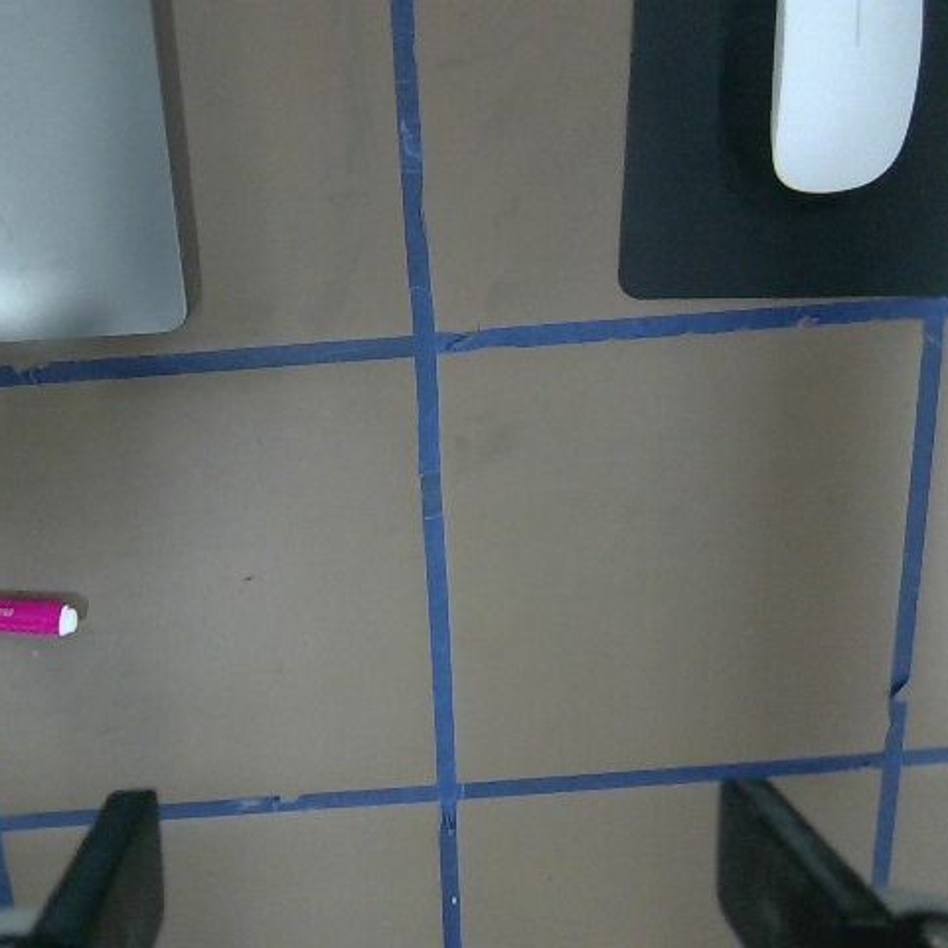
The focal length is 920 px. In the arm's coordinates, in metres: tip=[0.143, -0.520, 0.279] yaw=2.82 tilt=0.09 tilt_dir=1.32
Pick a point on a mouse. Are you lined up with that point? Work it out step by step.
Mouse: at (846, 54)
Where the gripper would land: (386, 472)
Error right in the image: about 0.190 m
Error up in the image: about 0.176 m
Image right, in the arm's axes = (cos(yaw), sin(yaw)) = (cos(2.82), sin(2.82)) = (-0.949, 0.316)
Image up, in the arm's axes = (-sin(yaw), cos(yaw)) = (-0.316, -0.949)
Move = error right * image right + error up * image up = 0.190 * (-0.949, 0.316) + 0.176 * (-0.316, -0.949) = (-0.236, -0.107) m
Target = tip + move = (0.143, -0.520) + (-0.236, -0.107) = (-0.093, -0.627) m
Length of the move = sqrt((-0.236)^2 + (-0.107)^2) = 0.259 m
Lined up (within 0.02 m)? 0.259 >= 0.02, so no
